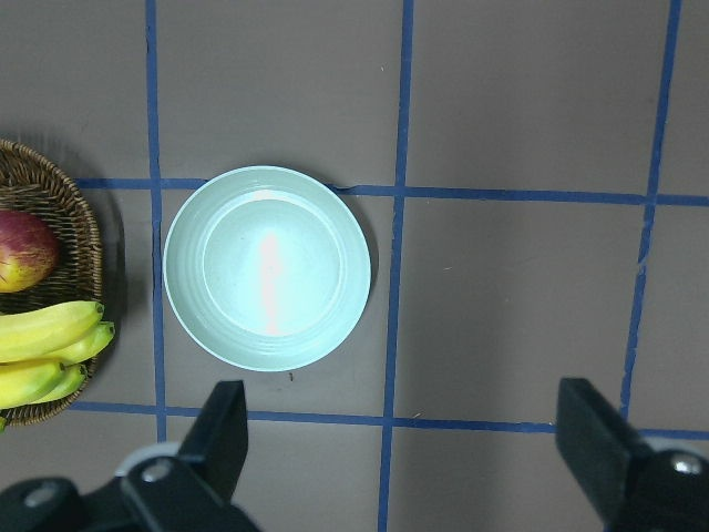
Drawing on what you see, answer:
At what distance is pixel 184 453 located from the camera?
10.9 centimetres

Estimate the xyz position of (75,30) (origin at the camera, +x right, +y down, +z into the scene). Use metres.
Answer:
(-0.271, -0.221, 0.486)

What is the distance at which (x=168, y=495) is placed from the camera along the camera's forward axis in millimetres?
91

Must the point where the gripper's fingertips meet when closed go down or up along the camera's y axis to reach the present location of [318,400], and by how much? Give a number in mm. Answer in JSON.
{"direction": "down", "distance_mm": 103}

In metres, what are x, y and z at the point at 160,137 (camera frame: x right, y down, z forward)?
(-0.196, -0.122, 0.500)

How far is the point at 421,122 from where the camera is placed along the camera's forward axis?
490 mm

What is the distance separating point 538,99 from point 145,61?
371mm

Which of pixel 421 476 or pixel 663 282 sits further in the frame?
pixel 421 476

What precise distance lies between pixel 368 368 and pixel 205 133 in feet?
0.93

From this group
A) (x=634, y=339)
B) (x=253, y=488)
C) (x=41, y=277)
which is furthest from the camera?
(x=253, y=488)

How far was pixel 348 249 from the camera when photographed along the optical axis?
0.50 m

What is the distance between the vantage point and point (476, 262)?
510mm

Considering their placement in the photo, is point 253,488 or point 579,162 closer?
point 579,162

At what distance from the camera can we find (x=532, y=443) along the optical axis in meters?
0.54

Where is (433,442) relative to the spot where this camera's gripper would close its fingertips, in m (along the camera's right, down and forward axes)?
(0.062, 0.148, 0.383)

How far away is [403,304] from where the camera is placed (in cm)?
51.9

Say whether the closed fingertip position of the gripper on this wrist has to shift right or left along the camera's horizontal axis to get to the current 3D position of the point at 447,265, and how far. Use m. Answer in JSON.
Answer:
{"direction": "right", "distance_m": 0.071}

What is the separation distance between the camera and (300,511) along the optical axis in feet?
1.84

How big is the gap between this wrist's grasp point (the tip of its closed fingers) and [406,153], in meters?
0.37

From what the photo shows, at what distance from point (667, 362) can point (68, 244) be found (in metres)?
0.61

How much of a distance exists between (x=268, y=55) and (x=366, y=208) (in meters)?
0.17

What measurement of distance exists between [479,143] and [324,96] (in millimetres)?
153

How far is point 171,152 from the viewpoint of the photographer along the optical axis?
502mm

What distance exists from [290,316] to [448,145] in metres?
0.23

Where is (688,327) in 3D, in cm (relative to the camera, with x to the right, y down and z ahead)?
(32.3, 6.3, 51.4)

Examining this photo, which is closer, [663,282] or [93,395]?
[663,282]

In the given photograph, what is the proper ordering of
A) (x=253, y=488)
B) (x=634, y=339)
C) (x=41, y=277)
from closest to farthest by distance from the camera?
1. (x=41, y=277)
2. (x=634, y=339)
3. (x=253, y=488)
